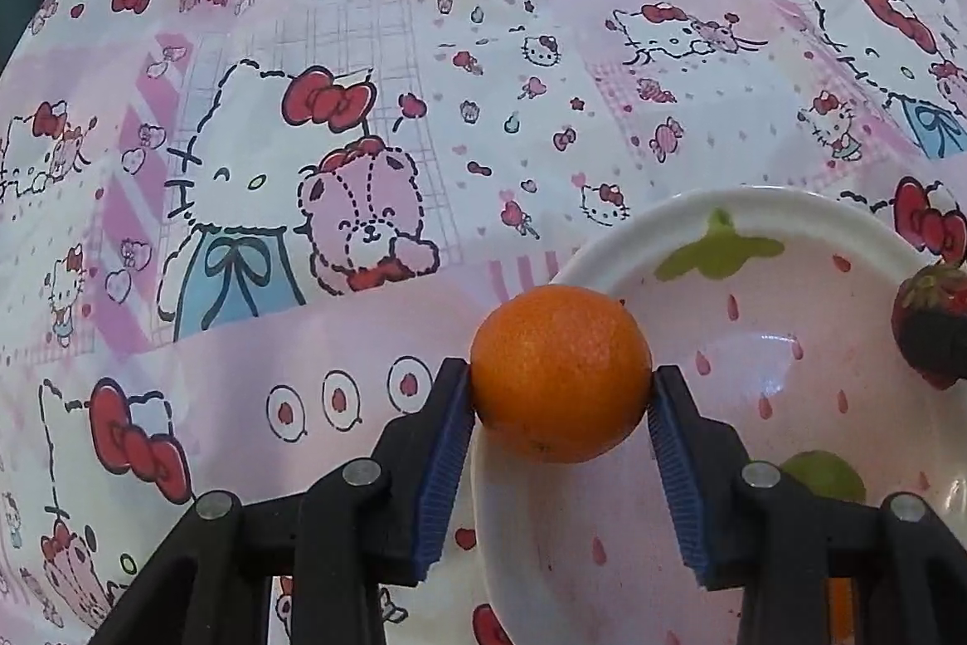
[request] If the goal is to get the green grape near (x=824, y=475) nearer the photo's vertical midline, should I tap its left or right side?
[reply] right
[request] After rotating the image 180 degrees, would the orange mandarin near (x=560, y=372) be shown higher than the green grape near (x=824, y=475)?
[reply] no
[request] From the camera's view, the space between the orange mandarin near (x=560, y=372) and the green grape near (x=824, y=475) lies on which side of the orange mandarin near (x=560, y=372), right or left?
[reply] right
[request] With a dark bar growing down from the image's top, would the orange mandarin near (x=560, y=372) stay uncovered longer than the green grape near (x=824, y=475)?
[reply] no
